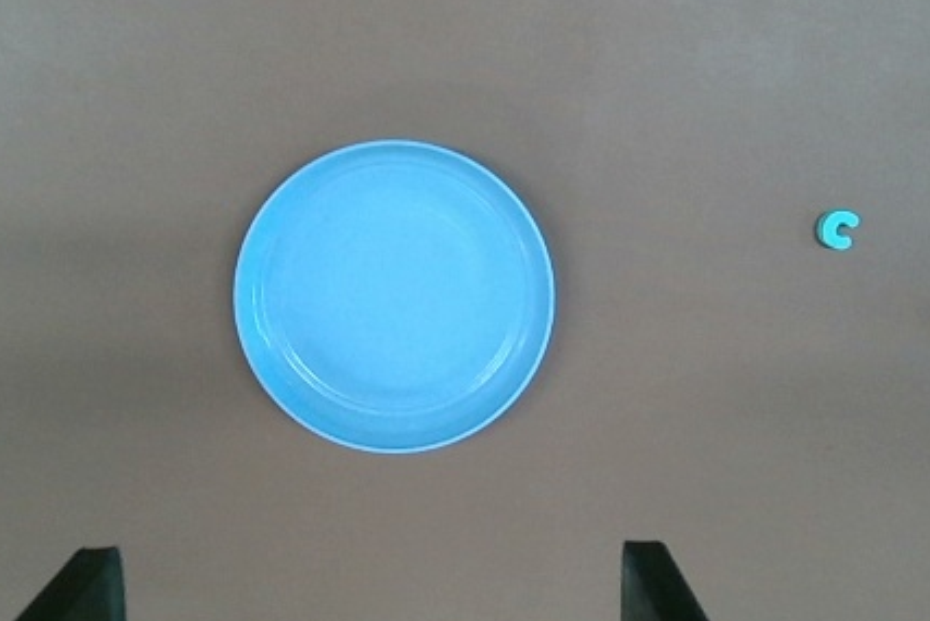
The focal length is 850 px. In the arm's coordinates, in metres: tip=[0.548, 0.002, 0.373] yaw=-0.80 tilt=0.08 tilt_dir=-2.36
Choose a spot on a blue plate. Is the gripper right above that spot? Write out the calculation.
Blue plate: pixel (393, 269)
Going straight down, the gripper lands at: (415, 241)
Error right in the image ≈ -0.015 m
Error up in the image ≈ -0.018 m
Image right, in the arm's axes = (cos(yaw), sin(yaw)) = (cos(-0.80), sin(-0.80)) = (0.697, -0.717)
Image up, in the arm's axes = (-sin(yaw), cos(yaw)) = (0.717, 0.697)
Move = error right × image right + error up × image up = -0.015 × (0.697, -0.717) + (-0.018) × (0.717, 0.697) = (-0.023, -0.002) m
New position = tip + move = (0.548, 0.002) + (-0.023, -0.002) = (0.525, 0.000) m
Length of the move = √((-0.023)² + (-0.002)²) = 0.023 m
Lined up (within 0.02 m)? 0.023 ≥ 0.02, so no
